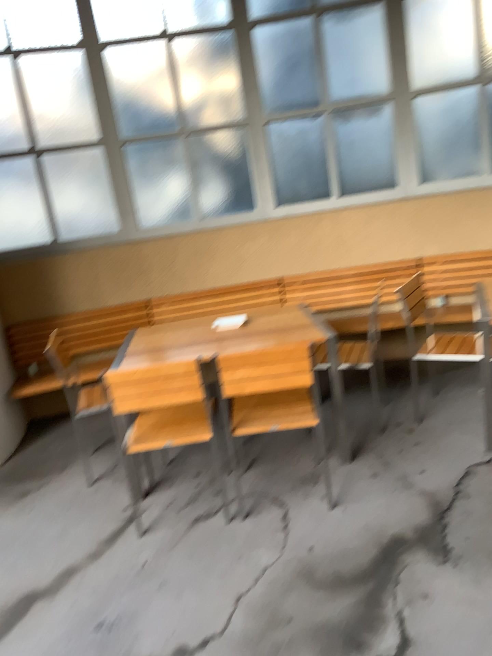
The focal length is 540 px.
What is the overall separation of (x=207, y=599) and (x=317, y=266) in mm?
2802

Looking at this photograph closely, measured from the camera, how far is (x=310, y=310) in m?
4.32

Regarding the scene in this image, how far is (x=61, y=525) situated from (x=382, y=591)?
1.65 metres

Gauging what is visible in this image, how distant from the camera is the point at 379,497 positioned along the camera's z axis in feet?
8.68

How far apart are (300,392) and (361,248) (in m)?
1.94

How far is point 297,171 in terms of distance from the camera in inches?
174

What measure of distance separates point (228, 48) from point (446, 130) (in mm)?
1783

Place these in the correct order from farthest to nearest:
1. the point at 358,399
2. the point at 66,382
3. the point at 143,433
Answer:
the point at 66,382
the point at 358,399
the point at 143,433

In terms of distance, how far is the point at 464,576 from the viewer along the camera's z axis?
2.06 m

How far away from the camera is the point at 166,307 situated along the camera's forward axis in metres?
4.37

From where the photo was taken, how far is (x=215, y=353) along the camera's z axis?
8.81 feet

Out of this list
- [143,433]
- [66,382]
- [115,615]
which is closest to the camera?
[115,615]

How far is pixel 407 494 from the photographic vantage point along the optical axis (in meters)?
2.63

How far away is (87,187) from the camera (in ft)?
14.0

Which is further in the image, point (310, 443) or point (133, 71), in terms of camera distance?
point (133, 71)

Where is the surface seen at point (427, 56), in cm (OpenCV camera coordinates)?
(136, -197, 405)

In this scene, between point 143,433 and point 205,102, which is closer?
point 143,433

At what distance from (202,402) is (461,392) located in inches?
79.7

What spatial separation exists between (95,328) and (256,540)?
234 cm

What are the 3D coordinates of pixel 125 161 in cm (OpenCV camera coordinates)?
(-94, -125, 427)

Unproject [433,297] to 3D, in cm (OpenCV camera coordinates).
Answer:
(146, -18, 421)

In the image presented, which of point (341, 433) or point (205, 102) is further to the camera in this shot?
point (205, 102)

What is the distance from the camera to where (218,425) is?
8.62 feet
